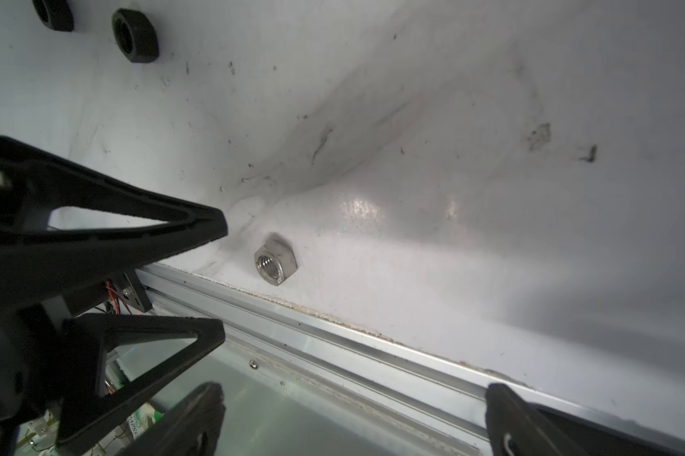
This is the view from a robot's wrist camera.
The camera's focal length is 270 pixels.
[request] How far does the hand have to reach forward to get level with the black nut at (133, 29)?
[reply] Close to 0.114 m.
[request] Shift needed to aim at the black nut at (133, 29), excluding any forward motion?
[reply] Correction is 0.120 m to the left and 0.119 m up.
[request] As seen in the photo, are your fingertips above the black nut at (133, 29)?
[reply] No.
